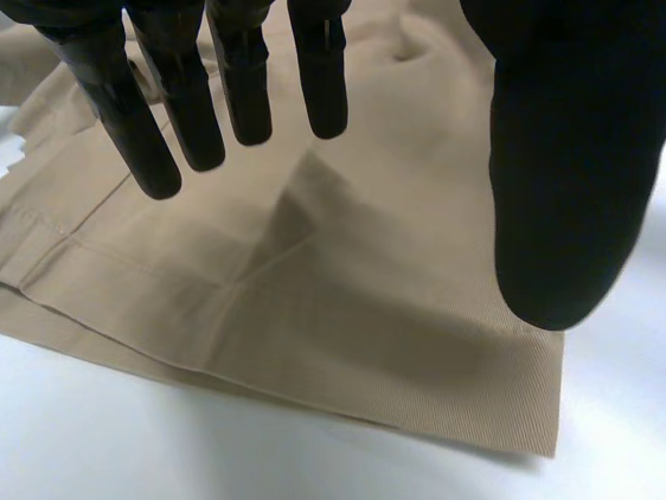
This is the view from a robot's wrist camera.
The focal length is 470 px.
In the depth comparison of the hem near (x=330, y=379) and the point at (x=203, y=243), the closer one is the hem near (x=330, y=379).
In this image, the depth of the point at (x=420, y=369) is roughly 16.6 centimeters.
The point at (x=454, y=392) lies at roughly 15.8 centimeters from the camera.
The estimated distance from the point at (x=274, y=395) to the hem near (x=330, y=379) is 2.1 centimeters.
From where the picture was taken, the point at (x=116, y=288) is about 20.9 centimeters away.
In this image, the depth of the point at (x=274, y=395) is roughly 16.6 centimeters.
